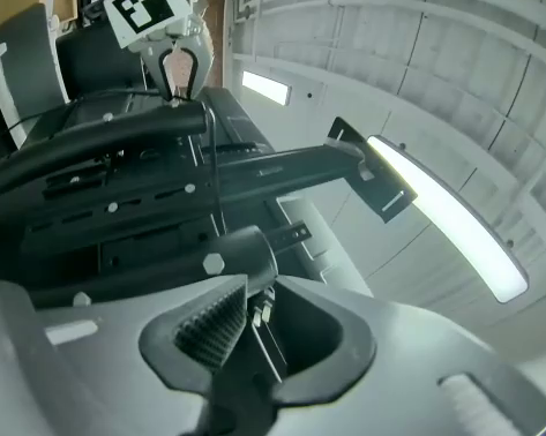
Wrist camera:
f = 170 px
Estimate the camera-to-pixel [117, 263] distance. 130 millimeters.
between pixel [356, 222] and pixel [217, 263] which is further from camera Pixel [356, 222] is the farther one.
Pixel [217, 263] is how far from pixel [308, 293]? roughly 57 millimeters
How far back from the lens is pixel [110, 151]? Its depth is about 163 millimeters.
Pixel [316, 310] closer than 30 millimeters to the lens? no
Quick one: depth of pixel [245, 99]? Approximately 2608 millimeters.
